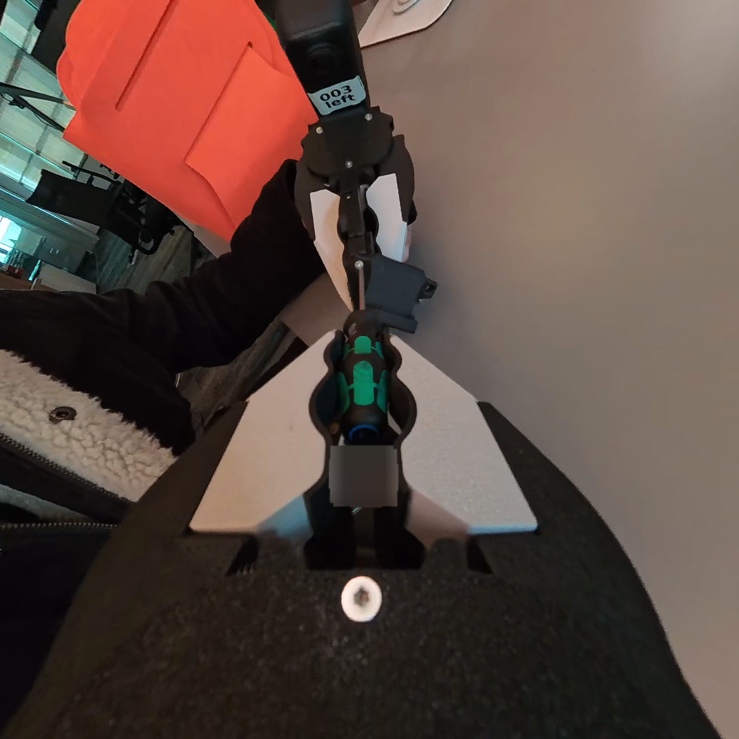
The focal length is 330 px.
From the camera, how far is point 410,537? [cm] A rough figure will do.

25 cm

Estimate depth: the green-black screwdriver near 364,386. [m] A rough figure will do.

0.11 m

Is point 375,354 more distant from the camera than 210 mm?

no

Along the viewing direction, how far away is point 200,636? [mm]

45 mm

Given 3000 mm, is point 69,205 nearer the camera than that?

yes

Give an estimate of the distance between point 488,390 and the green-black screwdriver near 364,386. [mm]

178 mm

